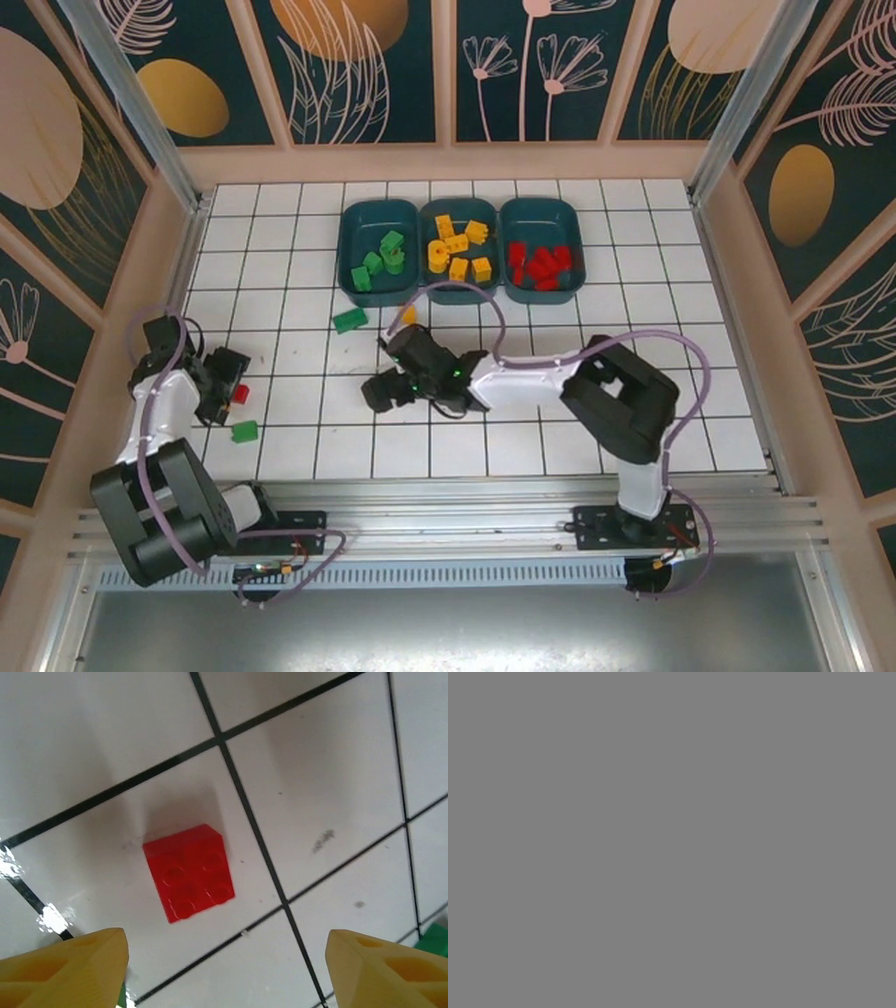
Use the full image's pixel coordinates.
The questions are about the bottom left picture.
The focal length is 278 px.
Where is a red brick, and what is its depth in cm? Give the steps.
Pixel: (189, 871)
Edge pixels: (179, 832), (204, 909)
Size in pixels = sqrt((204 - 179)^2 + (909 - 832)^2) = 81 px
Actual size: about 3.5 cm
Distance from the camera = focal length * actual size / size in pixels = 278 * 3.5 / 81 = 12.0 cm
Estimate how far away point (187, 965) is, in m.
0.150
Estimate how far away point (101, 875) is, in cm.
11.9
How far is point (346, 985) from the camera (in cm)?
8.0
